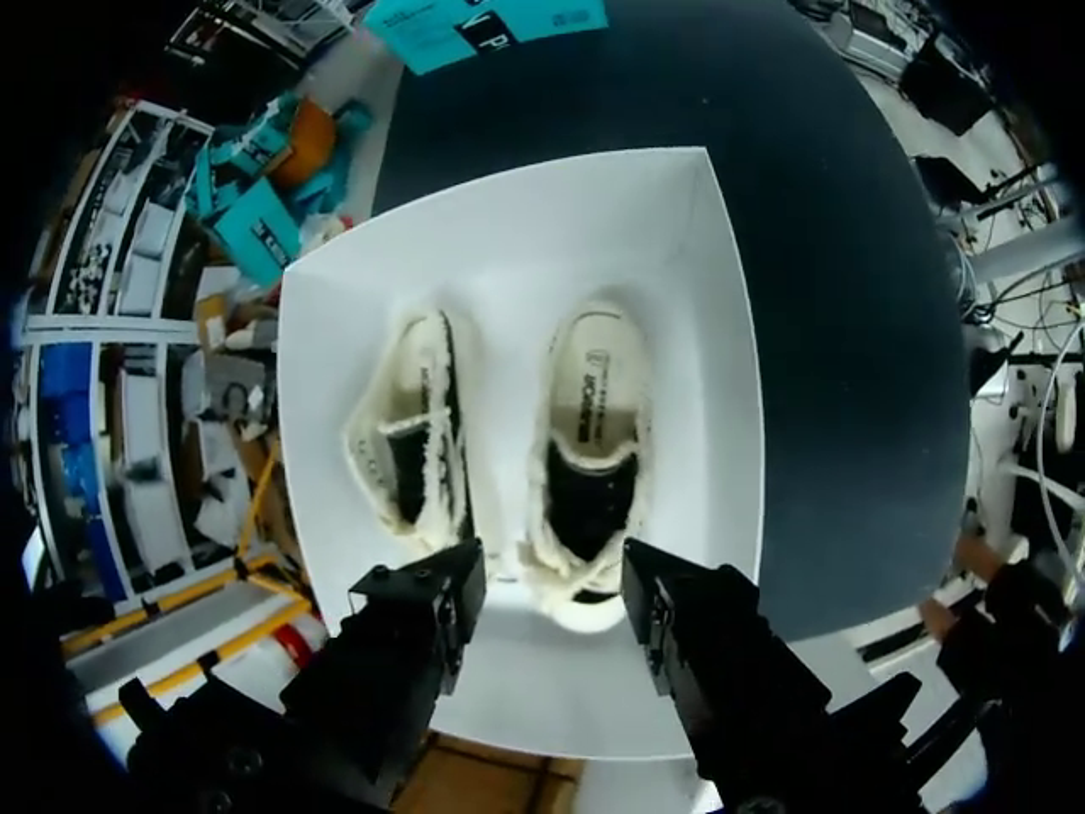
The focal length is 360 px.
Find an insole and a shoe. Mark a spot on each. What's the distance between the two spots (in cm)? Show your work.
Insole: pixel (600, 365), depth ≈ 26.1 cm
Shoe: pixel (594, 433), depth ≈ 27.1 cm
Gap in the image plane ≈ 5.0 cm
Depth gap = 27.1 − 26.1 = 1.0 cm
Distance = √(gap in the image plane² + depth gap²) = √(5.0² + 1.0²) = 5.1 cm
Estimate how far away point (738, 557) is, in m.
0.176
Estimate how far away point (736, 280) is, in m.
0.141
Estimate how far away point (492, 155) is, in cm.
30.3
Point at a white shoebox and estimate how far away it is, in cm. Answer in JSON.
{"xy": [506, 250], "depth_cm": 25.6}
